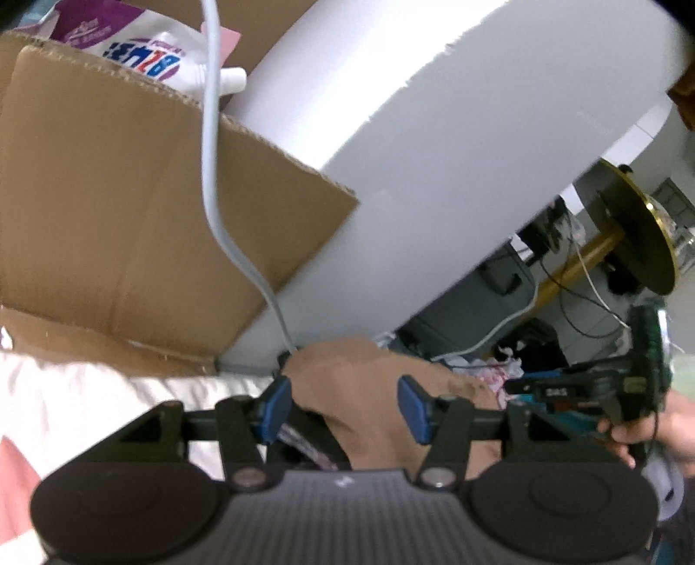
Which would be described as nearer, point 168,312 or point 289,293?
point 168,312

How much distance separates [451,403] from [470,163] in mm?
195

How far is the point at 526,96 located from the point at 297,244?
0.676ft

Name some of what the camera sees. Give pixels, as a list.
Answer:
- gold-legged table (634, 235)
- detergent pouch (130, 48)

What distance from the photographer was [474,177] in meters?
0.231

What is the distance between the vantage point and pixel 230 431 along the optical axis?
3.08 inches

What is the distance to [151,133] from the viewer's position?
0.403 ft

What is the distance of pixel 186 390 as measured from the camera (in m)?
0.239

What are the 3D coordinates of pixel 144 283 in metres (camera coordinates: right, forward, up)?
(-0.143, 0.195, 0.016)

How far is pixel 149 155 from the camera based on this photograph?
13.1cm

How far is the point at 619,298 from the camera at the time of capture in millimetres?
1838

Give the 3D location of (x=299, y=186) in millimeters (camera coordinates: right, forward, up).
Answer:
(-26, 171, 68)

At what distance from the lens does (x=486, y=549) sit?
0.120ft

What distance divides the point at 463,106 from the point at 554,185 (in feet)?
0.547

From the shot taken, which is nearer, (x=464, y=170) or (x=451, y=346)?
(x=464, y=170)

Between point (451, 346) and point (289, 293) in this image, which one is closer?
point (289, 293)

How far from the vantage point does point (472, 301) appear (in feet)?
2.093

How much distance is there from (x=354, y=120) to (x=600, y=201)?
1052 mm
